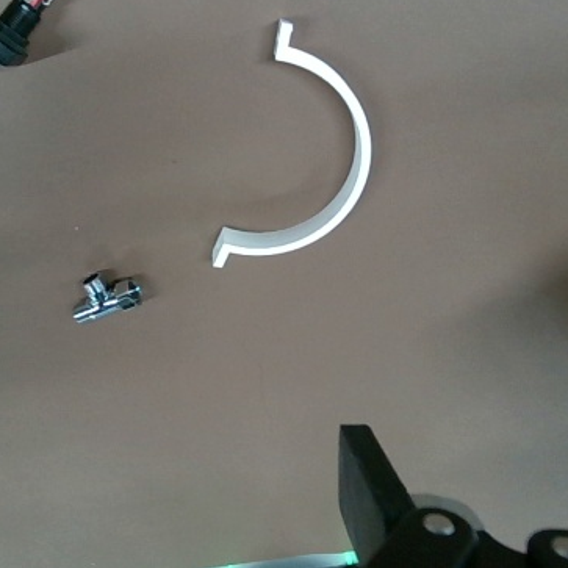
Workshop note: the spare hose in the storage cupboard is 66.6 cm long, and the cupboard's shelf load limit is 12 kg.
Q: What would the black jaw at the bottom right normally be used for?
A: It is normally used for gripping and picking up objects.
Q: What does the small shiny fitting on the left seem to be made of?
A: It seems to be made of chrome-plated metal.
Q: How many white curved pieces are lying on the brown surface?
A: There is one white curved piece.
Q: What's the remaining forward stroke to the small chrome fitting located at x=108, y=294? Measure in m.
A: 0.341
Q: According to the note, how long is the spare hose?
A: 66.6 cm
